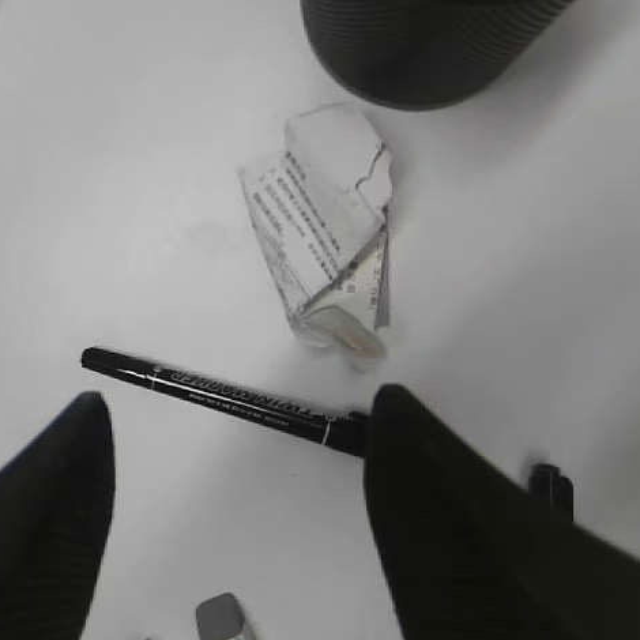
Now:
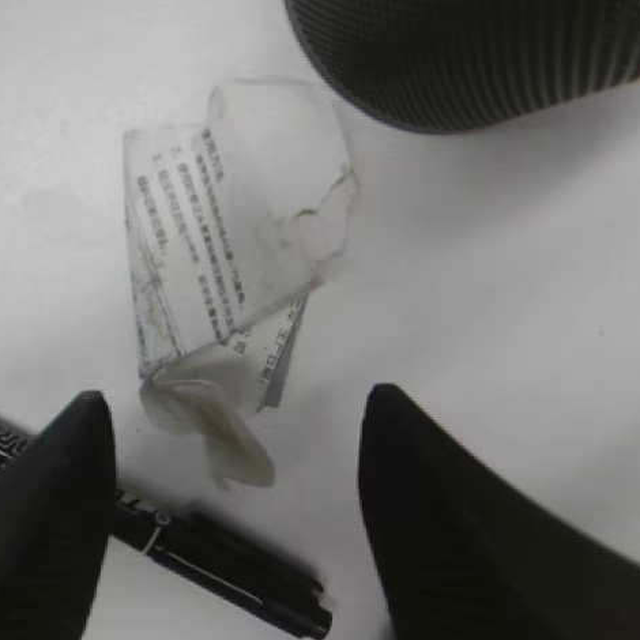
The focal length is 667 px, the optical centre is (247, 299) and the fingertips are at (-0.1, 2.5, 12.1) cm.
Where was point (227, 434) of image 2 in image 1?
[356, 346]
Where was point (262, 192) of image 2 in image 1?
[331, 178]
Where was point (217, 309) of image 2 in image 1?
[325, 261]
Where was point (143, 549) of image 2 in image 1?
[322, 442]
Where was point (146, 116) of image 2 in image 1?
[248, 156]
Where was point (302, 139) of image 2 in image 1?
[348, 137]
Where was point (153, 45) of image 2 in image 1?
[240, 111]
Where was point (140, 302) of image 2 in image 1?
[275, 272]
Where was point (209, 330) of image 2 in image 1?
[323, 276]
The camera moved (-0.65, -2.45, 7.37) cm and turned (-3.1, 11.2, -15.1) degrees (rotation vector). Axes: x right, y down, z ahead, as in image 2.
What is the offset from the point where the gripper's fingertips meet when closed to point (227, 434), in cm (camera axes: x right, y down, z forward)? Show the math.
Match in image 1: (356, 346)
Lens distortion: small
With the camera's turn undone = (356, 346) rotated by (3.1, -11.2, 15.1) degrees = (215, 319)
Shift in y = 319 - 434 = -115 px
Pixels from centre = 319 - 299 = 20 px
Depth = (focal length × move down - pixels from centre × move ahead) / shift = (667 × (-2.45) - 20 × 7.37) / (-115) = (-1634.15 - 147.4) / (-115) = -1781.55 / (-115) = 15.5 cm
Right of the camera = (x - centre x) × depth / focal length = (227 - 247) × 15.5 / 667 = -0.5 cm
Down from the camera = (y - centre y) × depth / focal length = (434 - 299) × 15.5 / 667 = 3.1 cm
Offset = (right, down, depth) - fingertips = (-0.5, 3.1, 15.5) - (-0.1, 2.5, 12.1) = (-0.4, 0.6, 3.4) cm
If I closed now, would that point be between the fingertips? no
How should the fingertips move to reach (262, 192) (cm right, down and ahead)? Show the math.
Match in image 1: (331, 178)
Lens distortion: small
With the camera's turn undone = (331, 178) rotated by (3.1, -11.2, 15.1) degrees = (235, 151)
Shift in y = 151 - 192 = -41 px
Pixels from centre = 151 - 299 = -148 px
Depth = (focal length × move down - pixels from centre × move ahead) / shift = (667 × (-2.45) - (-148) × 7.37) / (-41) = (-1634.15 - (-1090.76)) / (-41) = -543.39 / (-41) = 13.3 cm
Right of the camera = (x - centre x) × depth / focal length = (262 - 247) × 13.3 / 667 = 0.3 cm
Down from the camera = (y - centre y) × depth / focal length = (192 - 299) × 13.3 / 667 = -2.1 cm
Offset = (right, down, depth) - fingertips = (0.3, -2.1, 13.3) - (-0.1, 2.5, 12.1) = (0.4, -4.6, 1.2) cm
If I closed now, would that point be between the fingertips? no
